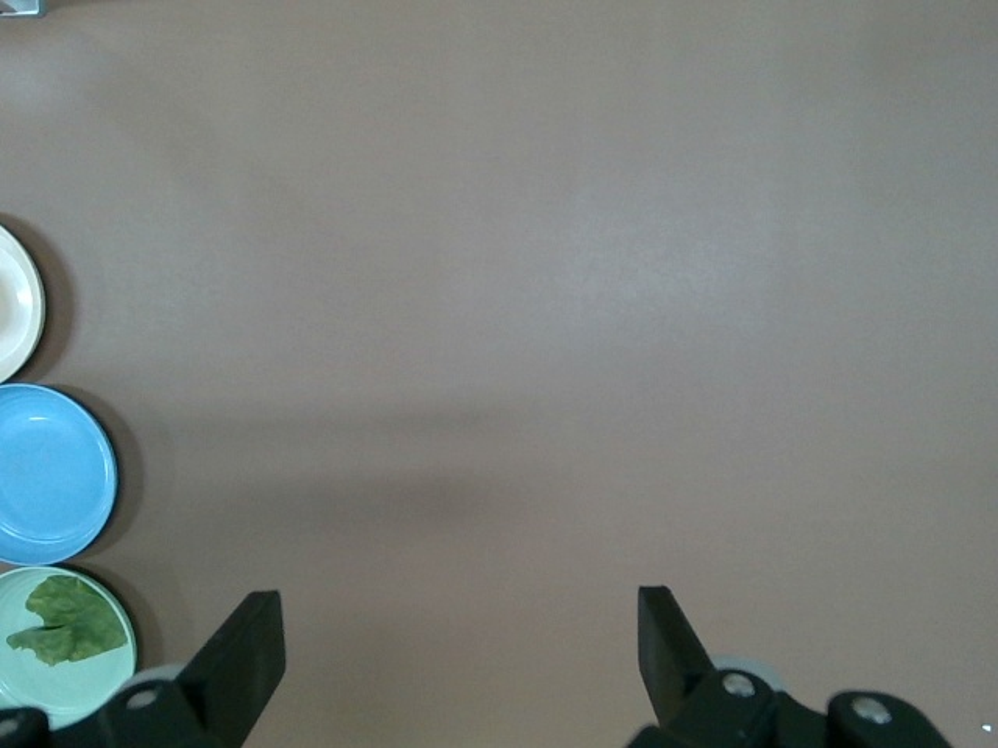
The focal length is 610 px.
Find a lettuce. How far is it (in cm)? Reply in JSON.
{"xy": [67, 622], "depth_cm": 65.8}
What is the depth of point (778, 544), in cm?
62.4
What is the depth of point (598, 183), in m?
0.61
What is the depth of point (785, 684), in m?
0.64
